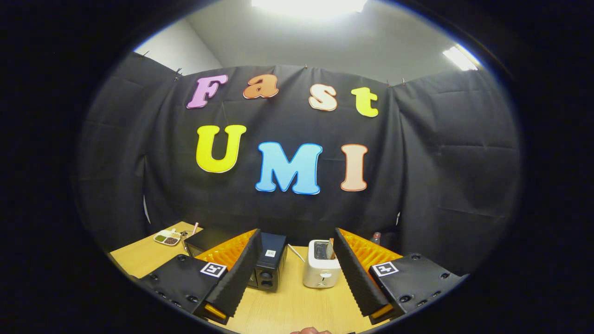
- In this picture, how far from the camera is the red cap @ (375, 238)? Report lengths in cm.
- Seen from the camera, the red cap @ (375, 238) lies at a depth of 54.6 centimetres.
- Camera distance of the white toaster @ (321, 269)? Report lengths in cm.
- The camera sees the white toaster @ (321, 269) at a depth of 34.1 centimetres.
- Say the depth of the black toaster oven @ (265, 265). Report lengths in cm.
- Looking through the camera, the black toaster oven @ (265, 265) is about 31.7 centimetres away.
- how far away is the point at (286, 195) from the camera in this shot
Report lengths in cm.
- Seen from the camera, the point at (286, 195) lies at a depth of 78.8 centimetres.
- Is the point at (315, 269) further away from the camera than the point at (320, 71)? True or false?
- false
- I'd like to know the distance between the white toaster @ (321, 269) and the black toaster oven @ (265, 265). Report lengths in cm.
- The segment joining the white toaster @ (321, 269) and the black toaster oven @ (265, 265) has a length of 16.6 centimetres.
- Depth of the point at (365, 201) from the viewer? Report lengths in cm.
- The scene depth at the point at (365, 201) is 82.9 centimetres.
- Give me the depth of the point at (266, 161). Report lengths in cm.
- Measured from the camera, the point at (266, 161) is 77.6 centimetres away.
